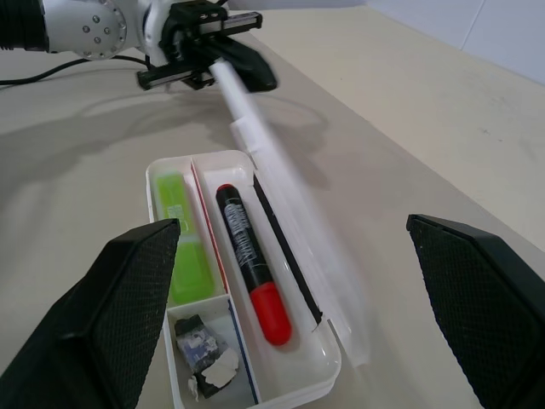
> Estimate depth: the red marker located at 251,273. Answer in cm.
It's about 22.2 centimetres away.
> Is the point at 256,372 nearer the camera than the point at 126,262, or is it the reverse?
Closer: the point at 126,262
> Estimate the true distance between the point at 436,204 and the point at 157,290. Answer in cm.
Just about 28.7 centimetres.
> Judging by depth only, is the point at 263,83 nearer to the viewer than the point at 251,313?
No.
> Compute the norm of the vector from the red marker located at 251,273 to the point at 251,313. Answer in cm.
approx 2.6 centimetres
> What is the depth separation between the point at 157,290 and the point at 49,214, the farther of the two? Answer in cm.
17.2 centimetres farther.
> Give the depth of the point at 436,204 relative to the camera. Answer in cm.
Close to 30.6 centimetres.
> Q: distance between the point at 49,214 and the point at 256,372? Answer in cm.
Estimated: 19.4 centimetres.
